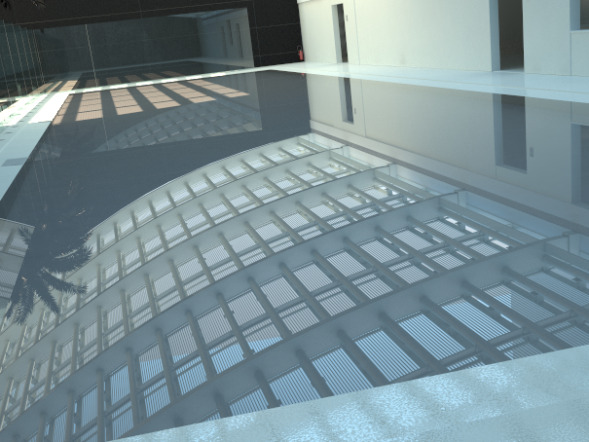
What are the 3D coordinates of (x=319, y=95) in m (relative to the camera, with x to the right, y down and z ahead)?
(0.61, -2.94, 20.72)

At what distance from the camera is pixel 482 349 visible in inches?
161

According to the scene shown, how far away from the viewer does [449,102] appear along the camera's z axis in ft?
51.8

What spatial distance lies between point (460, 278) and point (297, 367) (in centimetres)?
155

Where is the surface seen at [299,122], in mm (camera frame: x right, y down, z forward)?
(93, -1727, 15387)

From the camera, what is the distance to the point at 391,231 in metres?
6.66

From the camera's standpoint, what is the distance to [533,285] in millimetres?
4950

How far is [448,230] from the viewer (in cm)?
649

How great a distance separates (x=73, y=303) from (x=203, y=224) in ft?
7.18

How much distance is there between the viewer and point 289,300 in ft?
17.1

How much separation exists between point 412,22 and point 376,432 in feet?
80.9

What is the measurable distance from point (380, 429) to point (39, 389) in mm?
1863

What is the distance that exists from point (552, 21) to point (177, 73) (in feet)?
76.5

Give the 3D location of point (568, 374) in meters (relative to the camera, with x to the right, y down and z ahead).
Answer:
(1.20, 0.67, 3.65)

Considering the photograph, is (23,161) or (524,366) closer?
(524,366)

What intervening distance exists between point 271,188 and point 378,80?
49.9 feet

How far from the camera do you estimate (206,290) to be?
563cm

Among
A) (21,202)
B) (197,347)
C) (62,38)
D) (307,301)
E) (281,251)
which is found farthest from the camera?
(62,38)

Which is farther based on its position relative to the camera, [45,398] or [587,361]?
[45,398]

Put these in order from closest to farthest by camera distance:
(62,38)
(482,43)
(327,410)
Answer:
(327,410) < (482,43) < (62,38)

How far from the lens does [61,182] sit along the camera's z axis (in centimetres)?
1132

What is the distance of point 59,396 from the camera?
4112 millimetres

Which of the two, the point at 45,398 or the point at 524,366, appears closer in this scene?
the point at 524,366
